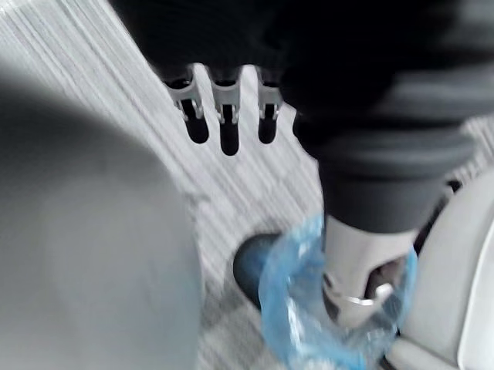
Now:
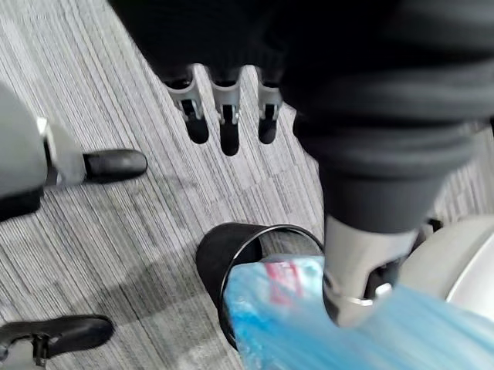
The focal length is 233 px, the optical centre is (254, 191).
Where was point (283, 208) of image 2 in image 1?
[300, 206]
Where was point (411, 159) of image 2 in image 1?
on the gripper
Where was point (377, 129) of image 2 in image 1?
on the gripper
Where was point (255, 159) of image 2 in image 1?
[262, 167]
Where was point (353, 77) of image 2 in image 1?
on the gripper
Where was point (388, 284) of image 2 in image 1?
on the gripper
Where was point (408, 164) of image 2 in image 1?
on the gripper
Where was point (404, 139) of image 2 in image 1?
on the gripper
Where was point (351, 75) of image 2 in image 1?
on the gripper
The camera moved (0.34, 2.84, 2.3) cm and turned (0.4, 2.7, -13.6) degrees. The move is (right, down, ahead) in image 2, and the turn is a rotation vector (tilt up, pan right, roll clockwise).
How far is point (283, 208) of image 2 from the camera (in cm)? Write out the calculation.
Match in image 1: (300, 206)
Lens distortion: small
Without the rotation = (300, 206) rotated by (-0.4, -2.7, 13.6) degrees = (284, 217)
Parallax in y = 217 - 208 = 9 px, too small to triangulate
Estimated depth ≈ 68.5 cm
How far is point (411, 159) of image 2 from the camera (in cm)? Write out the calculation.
Match in image 1: it moves with the camera, so can't triangulate
Estimated depth ≈ 5.1 cm
